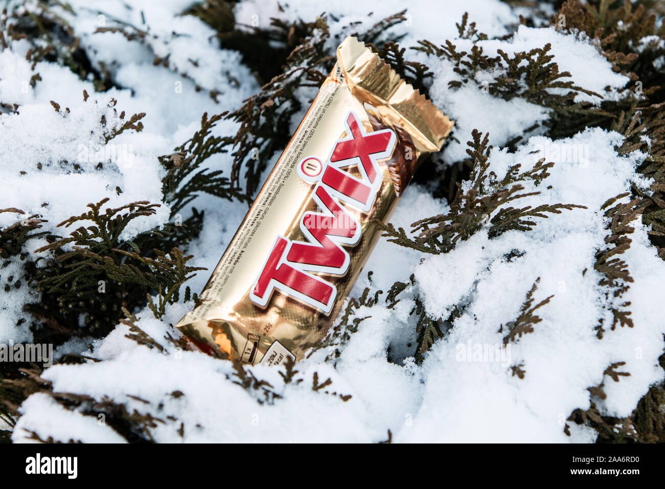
Operator: Please estimate the real-world length of the gold foil wrapper, taking its longest visible dimension. In metres, please.
Robot: 0.130 m
Operator: Do you know how wide the gold foil wrapper is in metres?
Robot: 0.049 m
Operator: Range to the gold foil wrapper in metres?
Robot: 0.200 m
